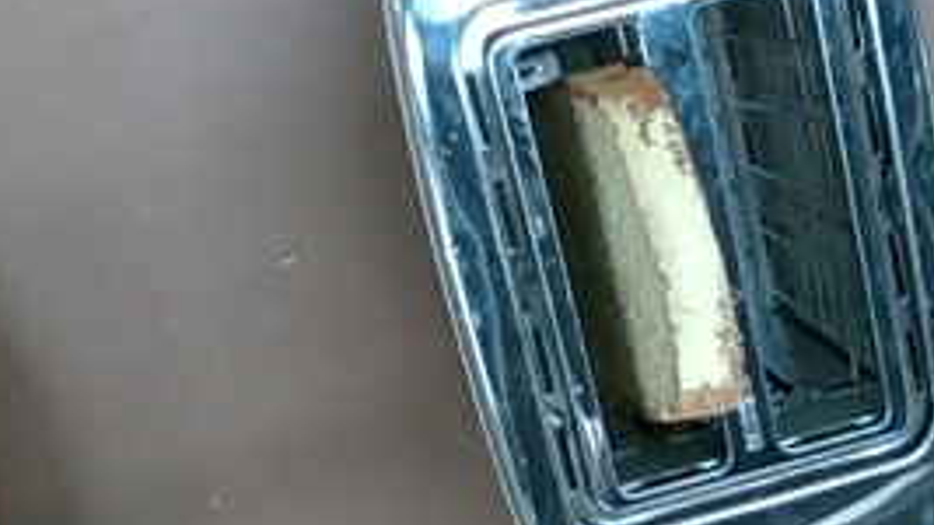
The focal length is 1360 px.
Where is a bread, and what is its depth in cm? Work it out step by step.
Position in the image: (645, 250)
Endpoints: (599, 68), (683, 422)
Size in the image = √((683 − 599)² + (422 − 68)²) = 364 px
True size ≈ 10.1 cm
Distance from the camera = focal length × true size ÷ size in the image = 1360 × 10.1 ÷ 364 = 37.7 cm
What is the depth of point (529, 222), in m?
0.389
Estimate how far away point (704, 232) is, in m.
0.360
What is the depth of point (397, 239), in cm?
56.8
